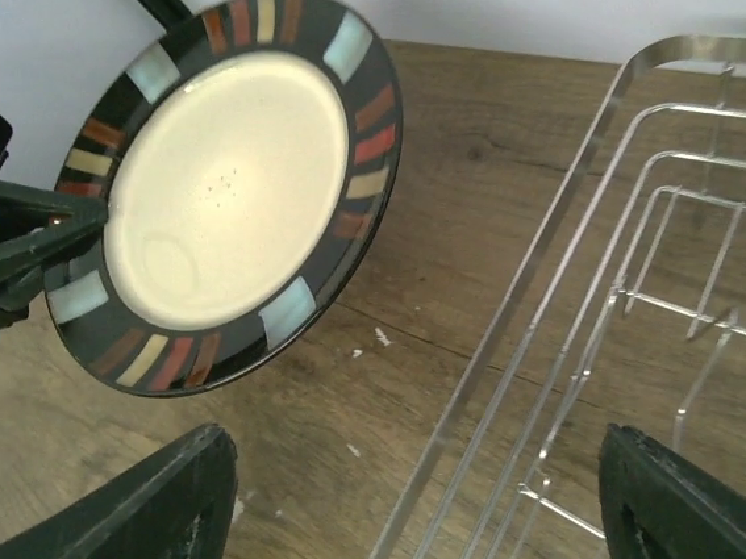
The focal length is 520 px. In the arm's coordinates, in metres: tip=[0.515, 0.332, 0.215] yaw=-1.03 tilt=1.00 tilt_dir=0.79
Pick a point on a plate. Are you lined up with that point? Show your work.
Plate: pixel (228, 192)
Spot straight below the gripper: (557, 519)
Offset right in the picture ≈ -0.131 m
Offset up in the picture ≈ 0.149 m
Picture right, in the arm's axes = (cos(yaw), sin(yaw)) = (cos(-1.03), sin(-1.03)) = (0.515, -0.857)
Picture up, in the arm's axes = (-sin(yaw), cos(yaw)) = (0.857, 0.515)
Move = offset right × picture right + offset up × picture up = -0.131 × (0.515, -0.857) + 0.149 × (0.857, 0.515) = (0.060, 0.189) m
New position = tip + move = (0.515, 0.332) + (0.060, 0.189) = (0.575, 0.521) m
Distance to move = √(0.060² + 0.189²) = 0.198 m
Lined up (within 0.02 m)? 0.198 ≥ 0.02, so no
